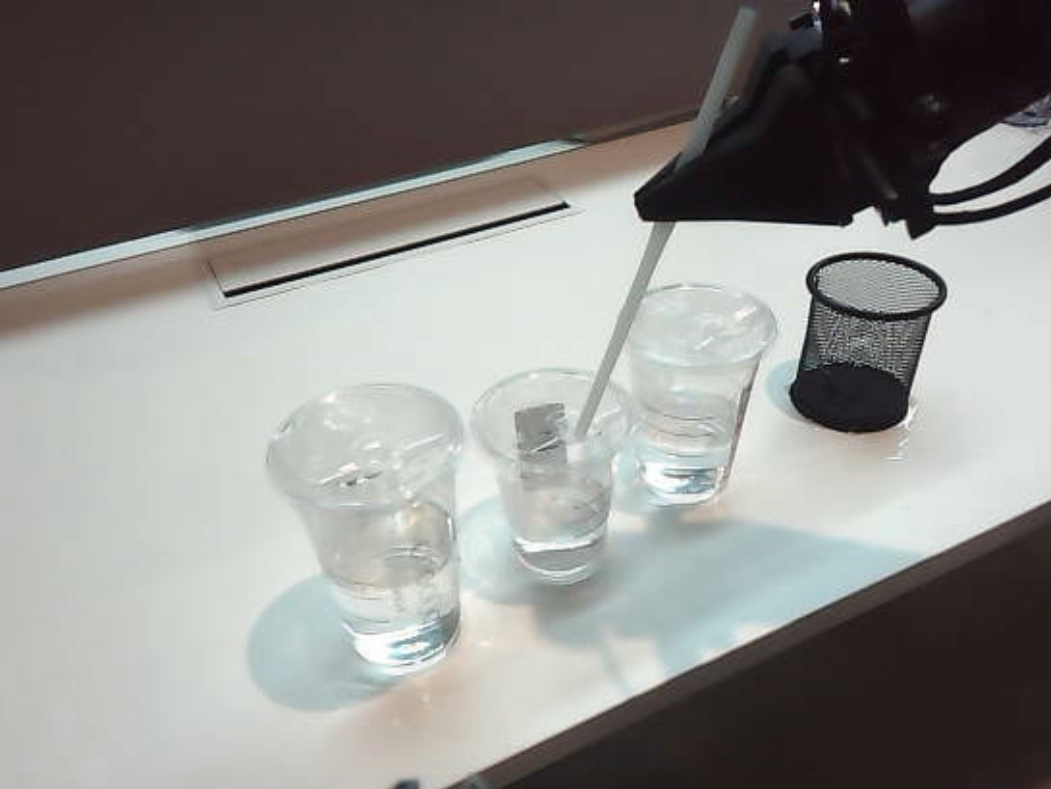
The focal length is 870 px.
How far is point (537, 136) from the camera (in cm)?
103.0
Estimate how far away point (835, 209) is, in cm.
35.2
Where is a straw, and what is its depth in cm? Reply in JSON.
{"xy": [726, 81], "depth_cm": 34.5}
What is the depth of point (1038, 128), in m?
1.055
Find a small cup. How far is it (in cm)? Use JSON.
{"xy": [554, 477], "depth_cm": 46.8}
